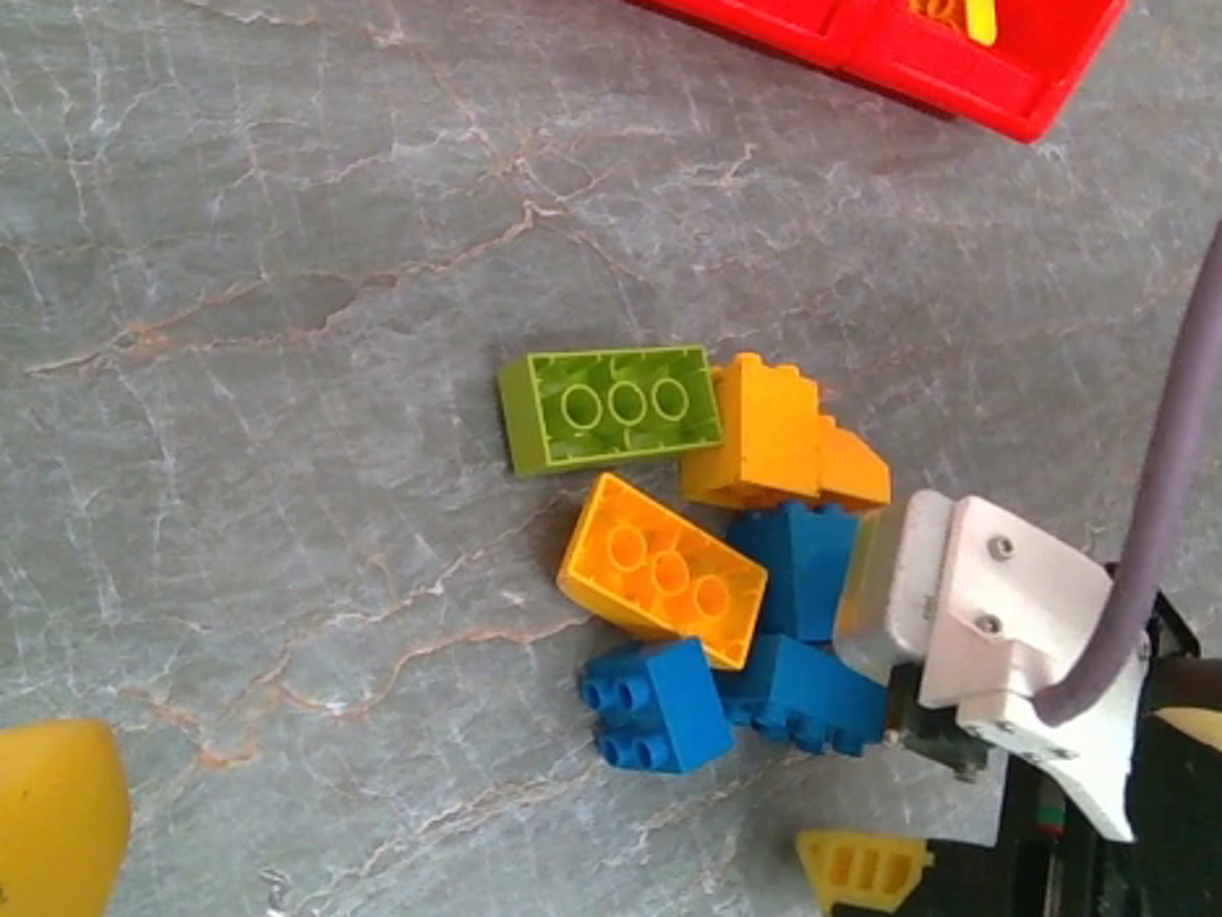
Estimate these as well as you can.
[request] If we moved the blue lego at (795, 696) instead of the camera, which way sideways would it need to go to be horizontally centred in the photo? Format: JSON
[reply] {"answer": "left"}
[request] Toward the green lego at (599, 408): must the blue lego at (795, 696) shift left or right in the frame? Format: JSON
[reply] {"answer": "left"}
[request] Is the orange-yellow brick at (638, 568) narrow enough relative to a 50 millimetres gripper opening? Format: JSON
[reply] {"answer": true}
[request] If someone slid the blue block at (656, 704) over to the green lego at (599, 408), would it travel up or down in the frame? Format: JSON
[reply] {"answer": "up"}
